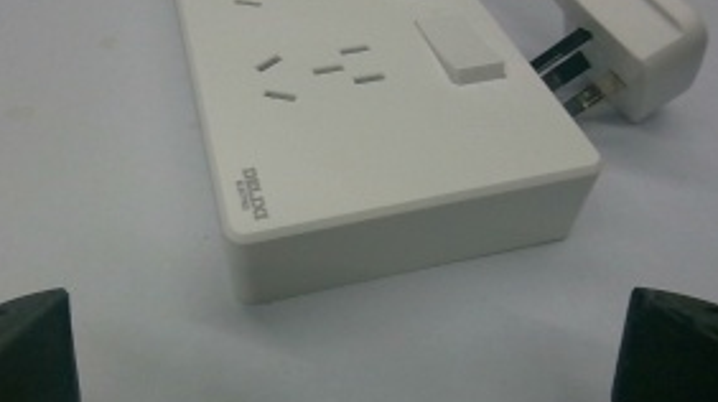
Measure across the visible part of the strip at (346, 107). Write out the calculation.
True span ≈ 8.4 cm
Endpoints: (203, 137), (530, 70)
Apparent span = sqrt((530 - 203)^2 + (137 - 70)^2) = 334 px
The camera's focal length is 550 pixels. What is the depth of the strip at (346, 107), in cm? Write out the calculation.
Distance = focal length * true span / apparent span = 550 * 8.4 / 334 = 13.8 cm
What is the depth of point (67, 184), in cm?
15.7
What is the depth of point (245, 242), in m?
0.11
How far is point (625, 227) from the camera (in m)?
0.14
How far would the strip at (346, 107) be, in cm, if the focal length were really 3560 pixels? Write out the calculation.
Distance = focal length * true span / apparent span = 3560 * 8.4 / 334 = 89.5 cm
